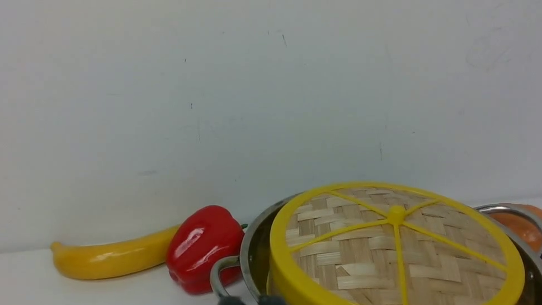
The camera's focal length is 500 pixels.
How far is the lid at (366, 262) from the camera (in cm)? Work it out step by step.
Actual size ≈ 20.7 cm
Edges: (271, 241), (518, 297)
Apparent size = sqrt((518 - 271)^2 + (297 - 241)^2) = 253 px
Distance = focal length * actual size / apparent size = 500 * 20.7 / 253 = 40.9 cm
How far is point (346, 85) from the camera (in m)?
0.552
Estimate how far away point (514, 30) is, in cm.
56.0
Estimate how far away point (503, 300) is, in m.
0.404
